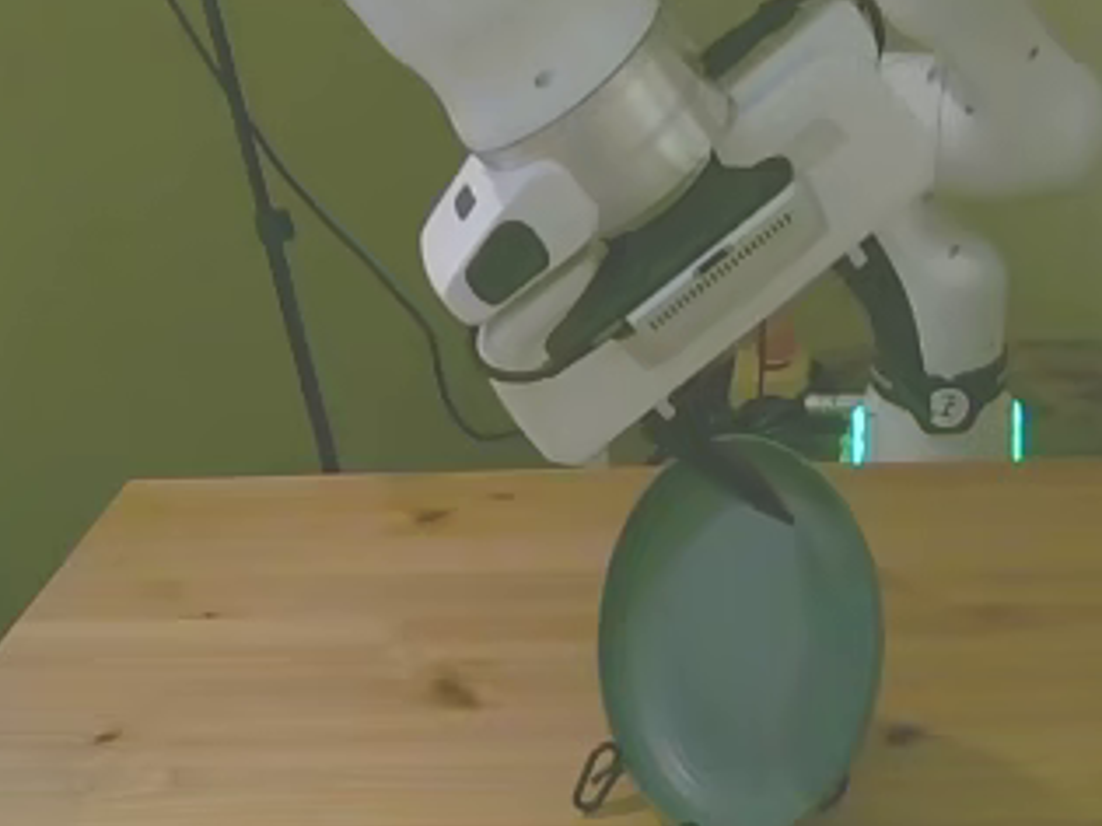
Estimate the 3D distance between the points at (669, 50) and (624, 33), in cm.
2.2
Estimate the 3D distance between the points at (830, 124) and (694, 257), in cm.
7.2
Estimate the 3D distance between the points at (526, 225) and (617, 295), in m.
0.057
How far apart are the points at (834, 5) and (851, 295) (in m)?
0.114
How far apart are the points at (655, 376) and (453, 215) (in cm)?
10.0
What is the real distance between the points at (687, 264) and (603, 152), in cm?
7.1
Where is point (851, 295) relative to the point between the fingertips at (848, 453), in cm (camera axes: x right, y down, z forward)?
-0.3, -6.1, -5.8
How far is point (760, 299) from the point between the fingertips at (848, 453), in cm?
10.4
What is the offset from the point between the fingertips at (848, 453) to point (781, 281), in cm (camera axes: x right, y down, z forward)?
-3.3, -6.2, -7.9
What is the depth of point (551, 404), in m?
0.542
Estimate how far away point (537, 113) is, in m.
0.456
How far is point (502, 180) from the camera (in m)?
0.485
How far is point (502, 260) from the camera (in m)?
0.489
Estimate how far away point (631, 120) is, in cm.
46.5
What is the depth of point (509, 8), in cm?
43.4
